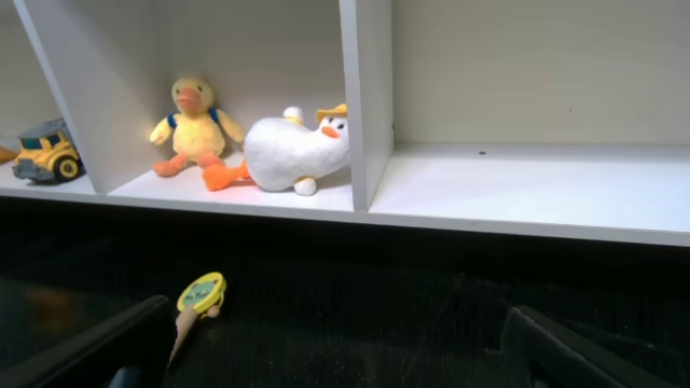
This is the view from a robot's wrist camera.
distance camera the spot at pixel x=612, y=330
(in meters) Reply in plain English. The depth of the spot at pixel x=612, y=330 is 0.290 meters.
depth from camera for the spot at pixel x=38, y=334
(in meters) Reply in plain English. From the lens, the spot at pixel x=38, y=334 is about 0.342 meters away.
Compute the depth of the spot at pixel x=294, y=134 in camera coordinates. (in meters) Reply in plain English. In camera coordinates, the spot at pixel x=294, y=134 has a depth of 0.350 meters.
